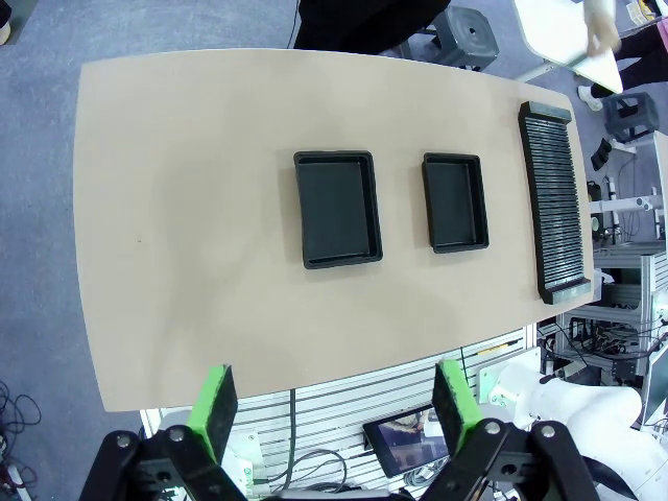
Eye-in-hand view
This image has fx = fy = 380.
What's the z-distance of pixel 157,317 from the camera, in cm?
54.4 cm.
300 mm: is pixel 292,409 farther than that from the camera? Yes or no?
Yes.
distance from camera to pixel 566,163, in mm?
821 mm.
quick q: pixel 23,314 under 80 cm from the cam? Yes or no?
No.
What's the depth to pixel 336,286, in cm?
64.2 cm.
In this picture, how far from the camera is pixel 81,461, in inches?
46.9 in.
